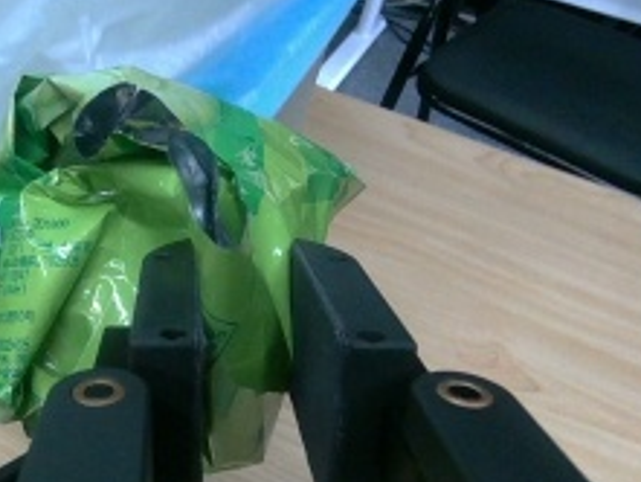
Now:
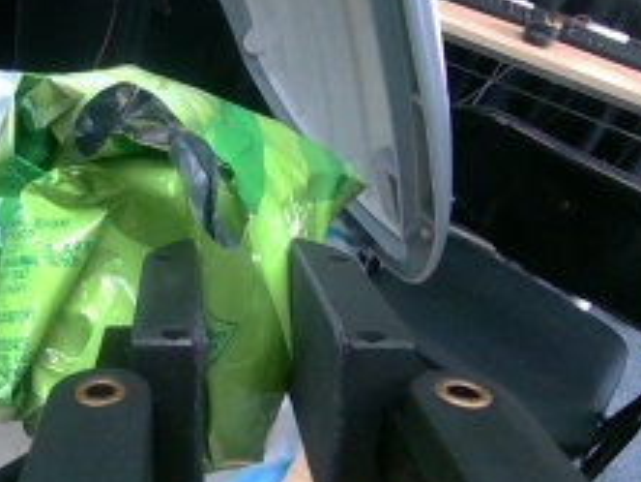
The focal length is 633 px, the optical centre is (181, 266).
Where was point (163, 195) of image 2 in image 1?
moved
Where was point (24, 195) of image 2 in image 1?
moved
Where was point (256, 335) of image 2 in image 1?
moved
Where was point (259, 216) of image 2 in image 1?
moved
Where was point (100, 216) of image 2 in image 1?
moved
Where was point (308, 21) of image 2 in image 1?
out of view
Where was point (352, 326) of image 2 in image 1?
on the gripper
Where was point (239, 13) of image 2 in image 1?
out of view
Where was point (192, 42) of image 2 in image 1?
out of view
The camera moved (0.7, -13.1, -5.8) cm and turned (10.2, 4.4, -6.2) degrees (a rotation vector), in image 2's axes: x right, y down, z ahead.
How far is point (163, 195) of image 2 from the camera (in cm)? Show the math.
Same point in image 1: it moved, so can't triangulate
Depth ~ 10.3 cm
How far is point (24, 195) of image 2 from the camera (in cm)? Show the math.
Same point in image 1: it moved, so can't triangulate
Depth ~ 10.8 cm
